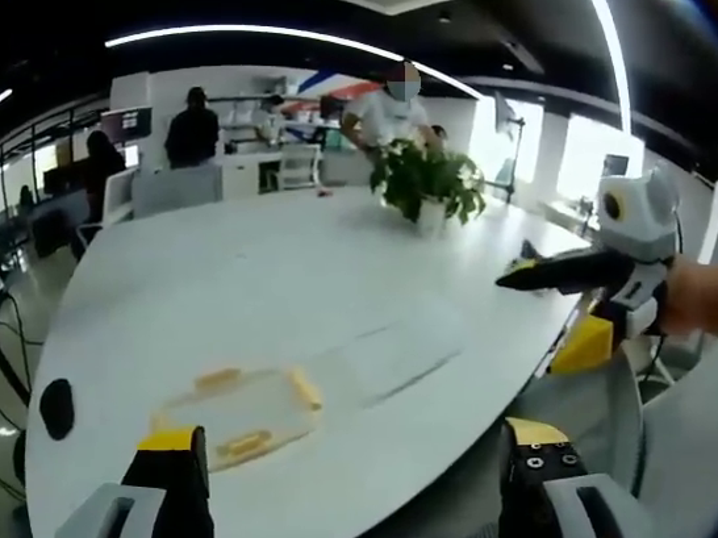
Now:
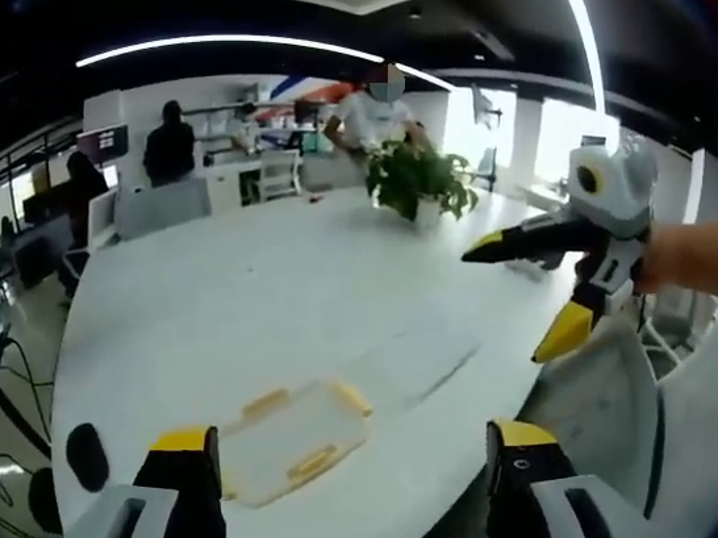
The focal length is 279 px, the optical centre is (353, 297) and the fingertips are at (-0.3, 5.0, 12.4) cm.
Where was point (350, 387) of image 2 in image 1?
[304, 378]
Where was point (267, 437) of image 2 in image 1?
[214, 413]
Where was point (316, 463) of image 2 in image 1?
[248, 445]
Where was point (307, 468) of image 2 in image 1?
[238, 448]
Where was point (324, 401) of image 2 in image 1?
[277, 388]
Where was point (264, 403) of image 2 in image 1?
[216, 379]
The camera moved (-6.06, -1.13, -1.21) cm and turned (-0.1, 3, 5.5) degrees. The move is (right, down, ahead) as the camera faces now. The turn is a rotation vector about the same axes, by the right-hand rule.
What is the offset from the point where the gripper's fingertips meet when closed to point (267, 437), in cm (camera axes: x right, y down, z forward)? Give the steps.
Same point in image 1: (214, 413)
Lens distortion: too large to triangulate
Depth ≈ 28.2 cm
Right of the camera ≈ -10.0 cm
Down from the camera ≈ 16.1 cm
Offset = (right, down, depth) − fingertips = (-10.0, 16.1, 28.2) − (-0.3, 5.0, 12.4) = (-9.7, 11.1, 15.8) cm
If I closed now, would that point be between the fingertips? no
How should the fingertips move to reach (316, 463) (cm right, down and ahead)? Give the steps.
Same point in image 1: (248, 445)
Lens distortion: too large to triangulate
Depth ≈ 24.0 cm
Right of the camera ≈ -3.7 cm
Down from the camera ≈ 16.5 cm
Offset = (right, down, depth) − fingertips = (-3.7, 16.5, 24.0) − (-0.3, 5.0, 12.4) = (-3.4, 11.5, 11.6) cm
If I closed now, would that point be between the fingertips? no
